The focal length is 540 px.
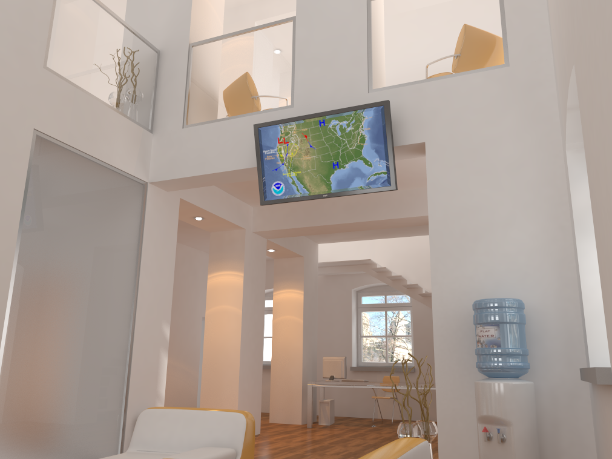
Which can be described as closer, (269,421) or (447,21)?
(447,21)

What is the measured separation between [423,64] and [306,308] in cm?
586

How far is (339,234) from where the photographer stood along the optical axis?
10003 millimetres

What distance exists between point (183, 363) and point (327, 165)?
23.1 feet

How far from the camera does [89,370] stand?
5.14m

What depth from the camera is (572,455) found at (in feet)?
12.8

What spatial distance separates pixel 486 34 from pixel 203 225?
4.72m

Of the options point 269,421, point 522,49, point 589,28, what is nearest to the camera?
point 589,28

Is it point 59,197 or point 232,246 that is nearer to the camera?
point 59,197

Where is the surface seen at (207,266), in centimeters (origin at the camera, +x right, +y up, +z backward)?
(-217, -81, -1182)

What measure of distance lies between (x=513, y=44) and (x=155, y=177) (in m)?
3.95

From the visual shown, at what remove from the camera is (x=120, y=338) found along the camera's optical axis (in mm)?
5542

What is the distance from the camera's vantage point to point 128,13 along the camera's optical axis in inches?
274

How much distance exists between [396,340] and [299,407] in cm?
431

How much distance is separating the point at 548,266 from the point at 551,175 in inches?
30.0

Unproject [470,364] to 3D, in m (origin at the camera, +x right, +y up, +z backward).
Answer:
(1.32, -1.08, -4.32)

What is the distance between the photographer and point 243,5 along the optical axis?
363 inches

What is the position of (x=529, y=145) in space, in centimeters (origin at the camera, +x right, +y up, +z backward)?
(189, 71, -454)

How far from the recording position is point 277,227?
8.15 meters

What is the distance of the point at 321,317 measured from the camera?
38.5ft

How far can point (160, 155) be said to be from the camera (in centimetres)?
616

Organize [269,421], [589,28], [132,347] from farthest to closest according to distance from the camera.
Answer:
[269,421] > [132,347] > [589,28]

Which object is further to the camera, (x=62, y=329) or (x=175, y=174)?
(x=175, y=174)
